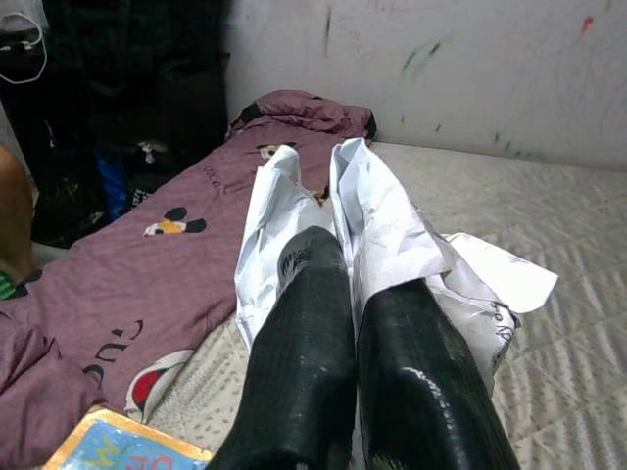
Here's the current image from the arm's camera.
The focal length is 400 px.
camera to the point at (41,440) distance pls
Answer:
approximately 18.7in
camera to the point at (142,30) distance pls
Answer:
approximately 41.2in
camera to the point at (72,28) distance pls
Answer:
approximately 43.0in
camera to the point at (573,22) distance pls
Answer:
approximately 41.8in
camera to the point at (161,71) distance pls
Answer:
approximately 44.2in
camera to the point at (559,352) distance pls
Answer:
approximately 24.0in
